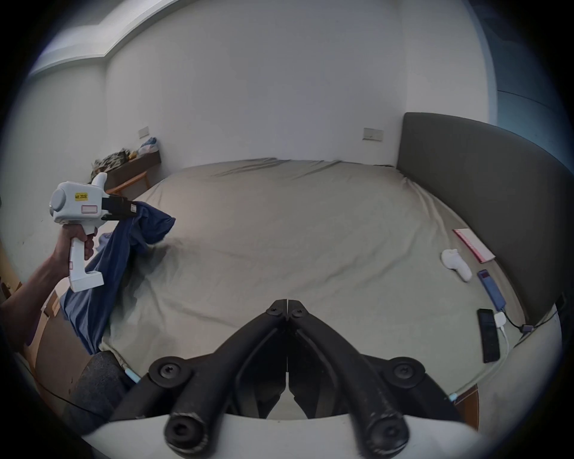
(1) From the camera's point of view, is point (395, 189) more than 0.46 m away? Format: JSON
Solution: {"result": true}
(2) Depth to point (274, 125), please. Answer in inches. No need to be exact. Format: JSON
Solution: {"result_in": 46}
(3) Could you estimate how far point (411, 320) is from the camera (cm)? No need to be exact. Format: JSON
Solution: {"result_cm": 26}
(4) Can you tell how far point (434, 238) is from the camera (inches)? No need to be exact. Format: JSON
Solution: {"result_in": 18}
